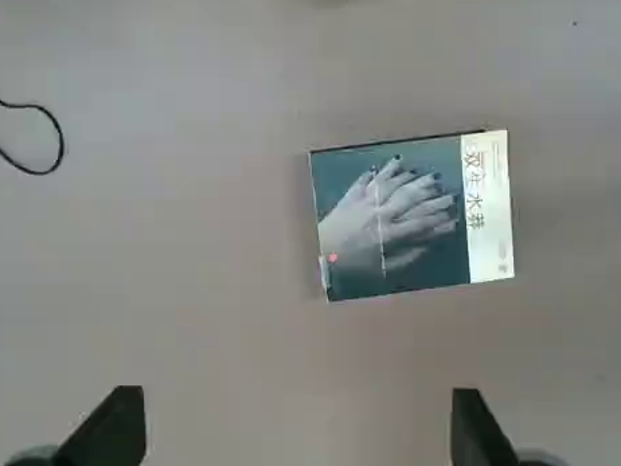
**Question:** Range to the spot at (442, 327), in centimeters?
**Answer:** 60.9 cm

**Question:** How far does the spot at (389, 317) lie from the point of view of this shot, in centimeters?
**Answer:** 61.0 cm

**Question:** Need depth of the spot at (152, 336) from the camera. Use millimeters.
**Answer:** 629 mm

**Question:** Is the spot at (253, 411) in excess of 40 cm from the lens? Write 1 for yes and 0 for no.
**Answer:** 1

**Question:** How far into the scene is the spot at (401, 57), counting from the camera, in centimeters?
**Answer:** 54.2 cm

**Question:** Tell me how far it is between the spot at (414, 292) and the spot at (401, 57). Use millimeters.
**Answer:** 262 mm

